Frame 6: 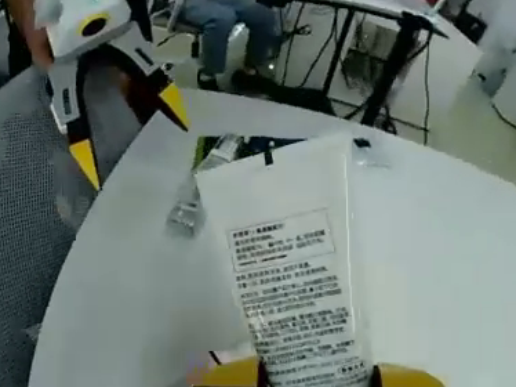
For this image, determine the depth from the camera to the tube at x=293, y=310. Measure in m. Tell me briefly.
Somewhere near 0.09 meters.
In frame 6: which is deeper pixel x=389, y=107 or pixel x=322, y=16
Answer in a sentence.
Pixel x=389, y=107 is farther.
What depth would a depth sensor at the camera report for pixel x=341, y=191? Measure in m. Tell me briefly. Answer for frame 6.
0.09 meters, roughly.
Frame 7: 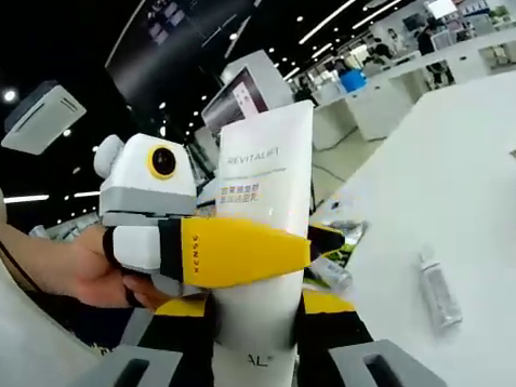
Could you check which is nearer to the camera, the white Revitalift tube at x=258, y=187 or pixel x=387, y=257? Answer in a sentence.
The white Revitalift tube at x=258, y=187 is nearer.
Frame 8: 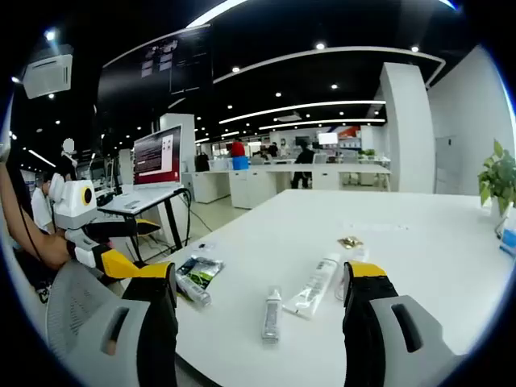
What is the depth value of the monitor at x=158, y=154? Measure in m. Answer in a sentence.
The depth is 0.61 meters.
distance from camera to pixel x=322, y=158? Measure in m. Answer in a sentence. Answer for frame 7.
I'd estimate 3.60 meters.
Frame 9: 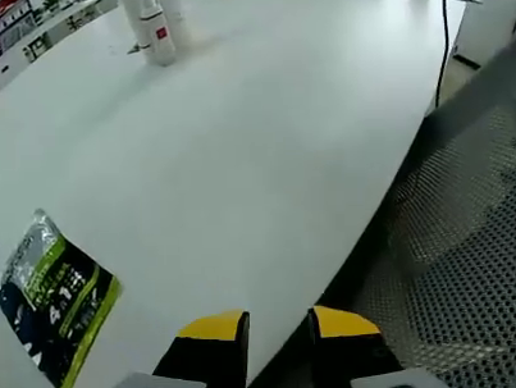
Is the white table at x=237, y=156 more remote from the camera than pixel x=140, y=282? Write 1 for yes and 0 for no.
1
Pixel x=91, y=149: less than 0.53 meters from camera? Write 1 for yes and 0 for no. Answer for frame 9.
1
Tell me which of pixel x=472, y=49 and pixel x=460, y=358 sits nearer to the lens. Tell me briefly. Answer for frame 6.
Pixel x=460, y=358, it seems.
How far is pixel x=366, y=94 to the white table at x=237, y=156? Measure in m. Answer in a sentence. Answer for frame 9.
They're about 0.15 meters apart.
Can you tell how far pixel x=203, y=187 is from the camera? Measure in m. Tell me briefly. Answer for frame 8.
Around 3.74 meters.
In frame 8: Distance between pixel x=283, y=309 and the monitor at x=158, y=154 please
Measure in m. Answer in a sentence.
The distance is about 0.69 meters.
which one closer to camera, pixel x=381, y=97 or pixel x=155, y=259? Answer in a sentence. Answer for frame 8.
The nearer one is pixel x=155, y=259.
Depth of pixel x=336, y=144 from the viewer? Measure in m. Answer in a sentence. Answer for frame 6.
It's about 0.09 meters away.
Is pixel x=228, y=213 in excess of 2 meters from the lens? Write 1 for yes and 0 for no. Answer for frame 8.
1
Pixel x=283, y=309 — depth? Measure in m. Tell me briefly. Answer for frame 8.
Somewhere near 0.25 meters.
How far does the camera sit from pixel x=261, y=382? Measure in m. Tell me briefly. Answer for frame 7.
Around 0.08 meters.
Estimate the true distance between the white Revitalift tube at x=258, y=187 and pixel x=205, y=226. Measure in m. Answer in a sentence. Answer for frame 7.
I get 0.03 meters.
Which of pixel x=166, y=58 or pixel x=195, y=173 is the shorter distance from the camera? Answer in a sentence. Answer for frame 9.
The closer one is pixel x=195, y=173.
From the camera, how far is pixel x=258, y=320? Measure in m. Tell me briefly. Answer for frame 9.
About 0.15 meters from the camera.
